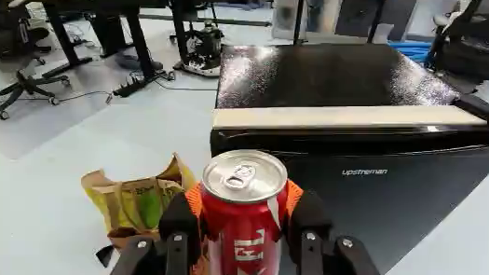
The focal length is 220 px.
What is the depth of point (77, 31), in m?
3.785
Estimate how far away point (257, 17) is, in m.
4.328
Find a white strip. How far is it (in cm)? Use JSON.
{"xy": [406, 115], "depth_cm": 35.5}
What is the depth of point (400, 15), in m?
2.700
